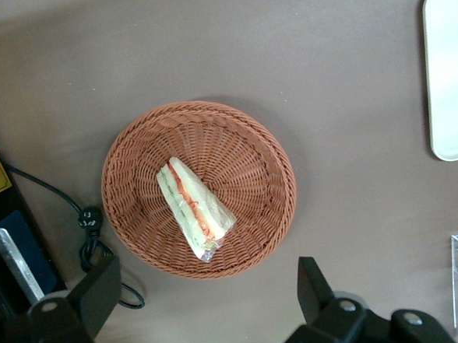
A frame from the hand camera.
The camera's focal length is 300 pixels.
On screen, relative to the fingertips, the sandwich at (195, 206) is higher.
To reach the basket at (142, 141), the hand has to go left.
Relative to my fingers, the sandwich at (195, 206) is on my left.
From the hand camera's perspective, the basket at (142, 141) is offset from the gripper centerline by 4 cm up.
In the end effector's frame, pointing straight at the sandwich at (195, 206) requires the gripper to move down.
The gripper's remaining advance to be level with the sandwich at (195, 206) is 25 cm.
